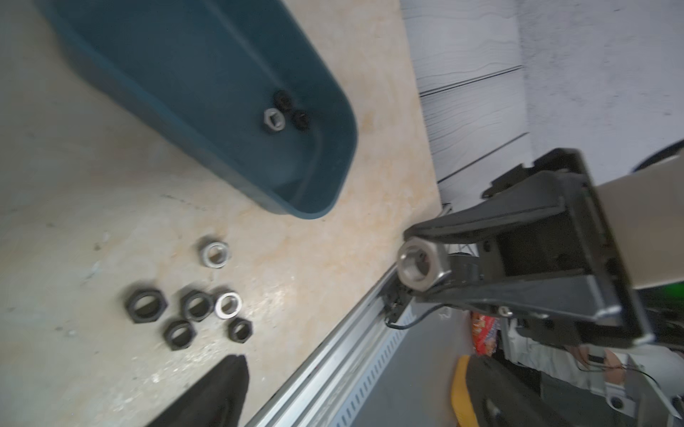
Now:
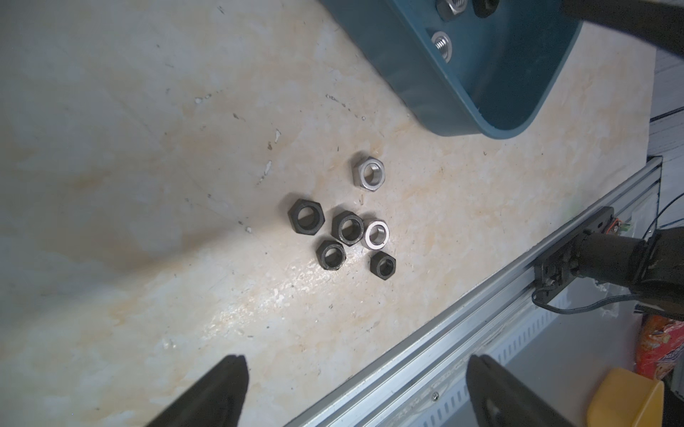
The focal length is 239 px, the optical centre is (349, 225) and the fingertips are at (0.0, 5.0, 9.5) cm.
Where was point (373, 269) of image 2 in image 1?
[230, 336]
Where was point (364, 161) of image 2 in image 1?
[207, 244]
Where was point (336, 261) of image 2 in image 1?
[186, 339]
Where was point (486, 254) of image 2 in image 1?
[340, 296]
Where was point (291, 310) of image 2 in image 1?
[134, 405]
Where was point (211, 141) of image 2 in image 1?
[16, 253]
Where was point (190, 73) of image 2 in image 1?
out of view
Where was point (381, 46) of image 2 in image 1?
[208, 161]
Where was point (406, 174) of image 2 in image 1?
[254, 247]
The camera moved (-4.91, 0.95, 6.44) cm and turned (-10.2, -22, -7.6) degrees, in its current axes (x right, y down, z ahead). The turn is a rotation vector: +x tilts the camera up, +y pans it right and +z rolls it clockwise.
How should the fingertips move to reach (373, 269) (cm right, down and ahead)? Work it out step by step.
In image 1: (230, 336)
Lens distortion: small
Without the rotation = (230, 336) rotated by (10.2, 22, 7.6) degrees = (325, 271)
Disparity in x = 325 − 373 = -48 px
Pixels from centre = 325 − 349 = -24 px
Depth = (focal length × move right − pixels from centre × move ahead) / disparity = (239 × (-4.91) − (-24) × 6.44) / (-48) = (-1173.49 − (-154.56)) / (-48) = -1018.93 / (-48) = 21.2 cm
Right of the camera ≈ 2.1 cm
Down from the camera ≈ 3.6 cm
Offset = (right, down, depth) − fingertips = (2.1, 3.6, 21.2) − (0.0, 5.0, 9.5) = (2.1, -1.4, 11.7) cm
Would closing now pinch that exact spot? no
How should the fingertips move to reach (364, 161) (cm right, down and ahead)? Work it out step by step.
In image 1: (207, 244)
Lens distortion: small
Without the rotation = (207, 244) rotated by (10.2, 22, 7.6) degrees = (313, 190)
Disparity in x = 313 − 364 = -51 px
Pixels from centre = 313 − 349 = -36 px
Depth = (focal length × move right − pixels from centre × move ahead) / disparity = (239 × (-4.91) − (-36) × 6.44) / (-51) = (-1173.49 − (-231.84)) / (-51) = -941.65 / (-51) = 18.5 cm
Right of the camera ≈ 1.1 cm
Down from the camera ≈ -4.7 cm
Offset = (right, down, depth) − fingertips = (1.1, -4.7, 18.5) − (0.0, 5.0, 9.5) = (1.1, -9.7, 9.0) cm
Would closing now pinch that exact spot? no
